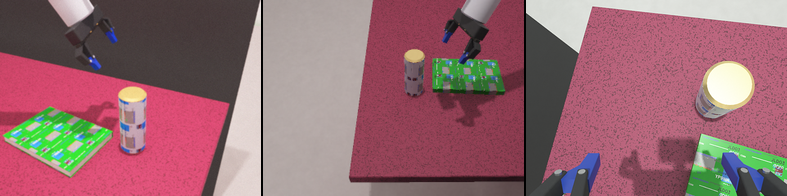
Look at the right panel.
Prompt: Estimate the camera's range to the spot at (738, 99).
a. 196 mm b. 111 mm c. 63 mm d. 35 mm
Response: a.

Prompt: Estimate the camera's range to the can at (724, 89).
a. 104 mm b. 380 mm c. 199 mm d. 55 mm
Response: c.

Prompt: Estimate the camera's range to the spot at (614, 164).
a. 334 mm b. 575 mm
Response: a.

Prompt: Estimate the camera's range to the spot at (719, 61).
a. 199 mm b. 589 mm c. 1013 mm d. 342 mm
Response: d.

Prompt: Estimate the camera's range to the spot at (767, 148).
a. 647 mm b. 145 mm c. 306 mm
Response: c.

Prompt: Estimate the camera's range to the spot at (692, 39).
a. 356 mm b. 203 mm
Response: a.

